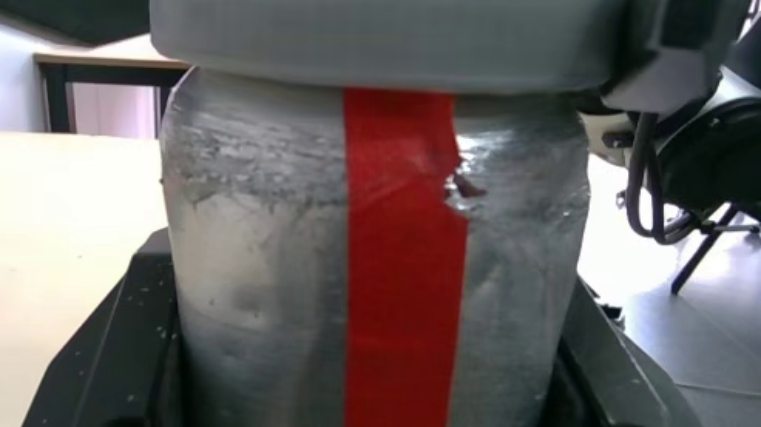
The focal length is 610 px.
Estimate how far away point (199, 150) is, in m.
0.06
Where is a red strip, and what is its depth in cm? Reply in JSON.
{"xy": [406, 244], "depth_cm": 5.6}
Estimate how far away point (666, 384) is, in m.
0.06
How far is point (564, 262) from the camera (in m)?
0.06
